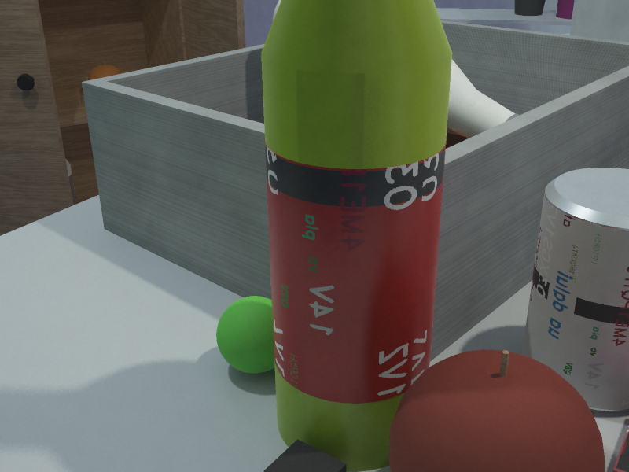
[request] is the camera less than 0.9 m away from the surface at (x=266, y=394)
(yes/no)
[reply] yes
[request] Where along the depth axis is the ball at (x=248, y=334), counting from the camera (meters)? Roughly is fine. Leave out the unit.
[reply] 0.38
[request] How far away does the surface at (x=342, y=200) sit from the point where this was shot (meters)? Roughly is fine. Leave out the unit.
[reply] 0.27
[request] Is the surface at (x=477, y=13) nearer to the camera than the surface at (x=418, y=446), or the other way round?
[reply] surface at (x=418, y=446)
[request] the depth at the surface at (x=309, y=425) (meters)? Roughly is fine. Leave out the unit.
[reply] 0.33
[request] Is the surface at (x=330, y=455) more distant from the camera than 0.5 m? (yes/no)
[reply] no
